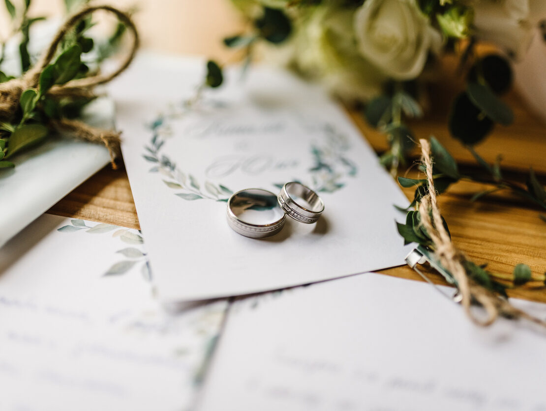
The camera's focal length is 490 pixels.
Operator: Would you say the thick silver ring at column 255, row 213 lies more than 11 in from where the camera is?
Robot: No.
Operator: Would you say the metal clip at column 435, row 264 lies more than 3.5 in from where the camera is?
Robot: Yes.
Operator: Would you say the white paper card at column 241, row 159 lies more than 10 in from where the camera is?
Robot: No.
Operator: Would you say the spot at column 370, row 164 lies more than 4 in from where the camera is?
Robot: Yes.
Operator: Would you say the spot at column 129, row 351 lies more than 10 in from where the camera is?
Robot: No.
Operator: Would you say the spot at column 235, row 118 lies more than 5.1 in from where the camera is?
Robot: Yes.
